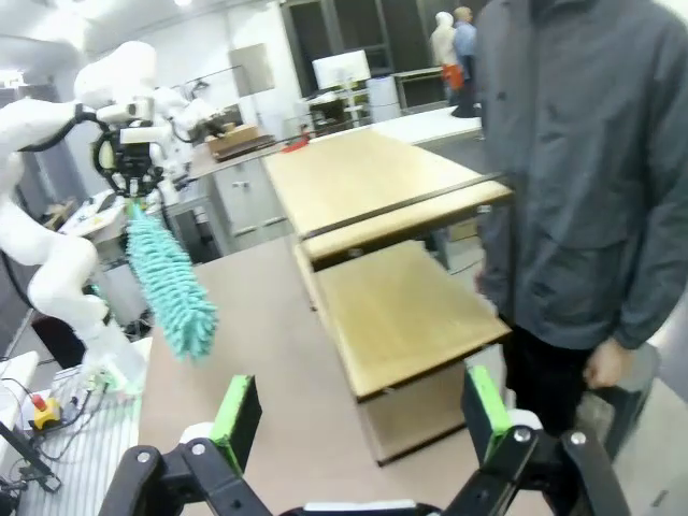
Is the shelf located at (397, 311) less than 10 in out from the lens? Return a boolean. False
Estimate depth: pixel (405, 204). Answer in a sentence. From the viewpoint of this photo, pixel (405, 204) is 13.8 in away.
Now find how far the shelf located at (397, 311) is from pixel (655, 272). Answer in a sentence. The distance of pixel (655, 272) from the shelf located at (397, 311) is about 16.2 in.
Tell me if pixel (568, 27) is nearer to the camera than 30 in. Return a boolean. True
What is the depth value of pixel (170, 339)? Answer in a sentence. Looking through the camera, pixel (170, 339) is about 19.1 in away.
